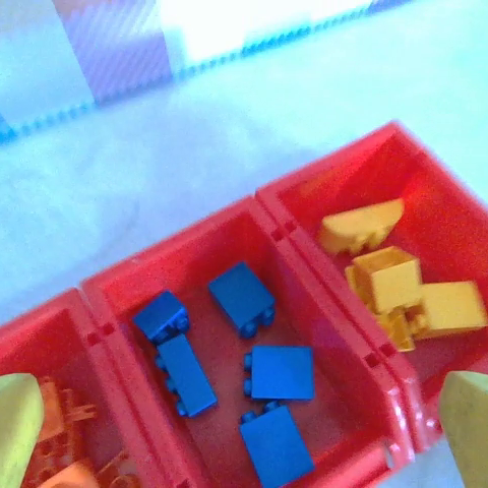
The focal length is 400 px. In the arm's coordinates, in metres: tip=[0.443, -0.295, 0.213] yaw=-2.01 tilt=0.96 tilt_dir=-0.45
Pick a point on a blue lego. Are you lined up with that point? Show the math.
Blue lego: pixel (240, 294)
Spot straight below the gripper: (237, 439)
Error right in the picture ≈ 0.003 m
Error up in the picture ≈ 0.089 m
Picture right, in the arm's axes = (cos(yaw), sin(yaw)) = (cos(-2.01), sin(-2.01)) = (-0.425, -0.905)
Picture up, in the arm's axes = (-sin(yaw), cos(yaw)) = (0.905, -0.425)
Move = error right * picture right + error up * picture up = 0.003 * (-0.425, -0.905) + 0.089 * (0.905, -0.425) = (0.079, -0.041) m
New position = tip + move = (0.443, -0.295) + (0.079, -0.041) = (0.522, -0.336) m
Distance to move = sqrt(0.079^2 + (-0.041)^2) = 0.089 m
Lined up (within 0.02 m)? 0.089 >= 0.02, so no
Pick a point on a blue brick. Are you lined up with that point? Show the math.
Blue brick: pixel (281, 460)
Spot straight below the gripper: (237, 439)
Error right in the picture ≈ 0.025 m
Error up in the picture ≈ -0.013 m
Picture right, in the arm's axes = (cos(yaw), sin(yaw)) = (cos(-2.01), sin(-2.01)) = (-0.425, -0.905)
Picture up, in the arm's axes = (-sin(yaw), cos(yaw)) = (0.905, -0.425)
Move = error right * picture right + error up * picture up = 0.025 * (-0.425, -0.905) + (-0.013) * (0.905, -0.425) = (-0.022, -0.017) m
New position = tip + move = (0.443, -0.295) + (-0.022, -0.017) = (0.421, -0.312) m
Distance to move = sqrt((-0.022)^2 + (-0.017)^2) = 0.028 m
Lined up (within 0.02 m)? 0.028 >= 0.02, so no
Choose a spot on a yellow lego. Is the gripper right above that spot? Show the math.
Yellow lego: pixel (354, 229)
Spot straight below the gripper: (237, 439)
Error right in the picture ≈ 0.087 m
Error up in the picture ≈ 0.138 m
Picture right, in the arm's axes = (cos(yaw), sin(yaw)) = (cos(-2.01), sin(-2.01)) = (-0.425, -0.905)
Picture up, in the arm's axes = (-sin(yaw), cos(yaw)) = (0.905, -0.425)
Move = error right * picture right + error up * picture up = 0.087 * (-0.425, -0.905) + 0.138 * (0.905, -0.425) = (0.088, -0.137) m
New position = tip + move = (0.443, -0.295) + (0.088, -0.137) = (0.531, -0.432) m
Distance to move = sqrt(0.088^2 + (-0.137)^2) = 0.163 m
Lined up (within 0.02 m)? 0.163 >= 0.02, so no
